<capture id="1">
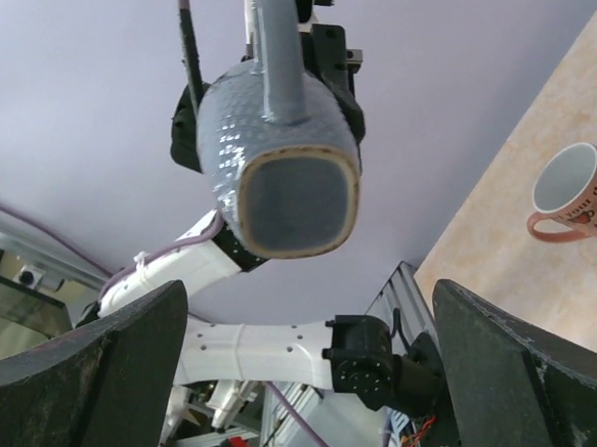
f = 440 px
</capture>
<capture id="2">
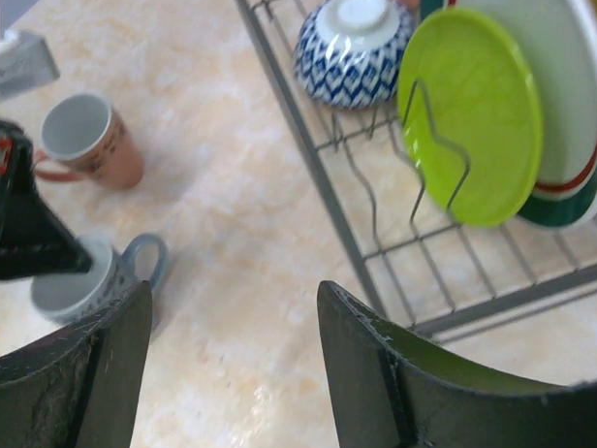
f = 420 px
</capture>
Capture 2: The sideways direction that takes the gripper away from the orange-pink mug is right.
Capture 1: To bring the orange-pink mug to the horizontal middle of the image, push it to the left.
